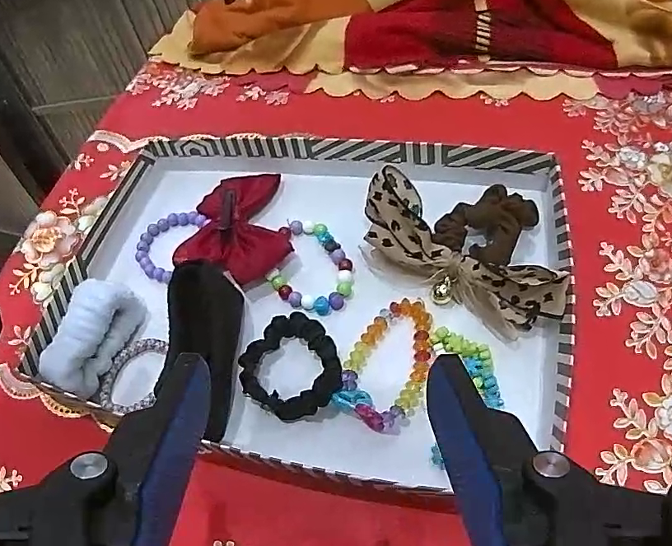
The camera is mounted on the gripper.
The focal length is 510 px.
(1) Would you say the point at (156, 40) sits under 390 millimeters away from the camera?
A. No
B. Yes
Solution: A
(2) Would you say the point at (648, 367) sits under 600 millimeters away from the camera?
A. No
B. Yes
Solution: B
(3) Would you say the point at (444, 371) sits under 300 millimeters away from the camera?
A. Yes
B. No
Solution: A
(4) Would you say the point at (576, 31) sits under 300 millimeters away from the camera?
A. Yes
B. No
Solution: B
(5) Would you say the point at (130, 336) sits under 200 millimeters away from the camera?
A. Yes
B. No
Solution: B
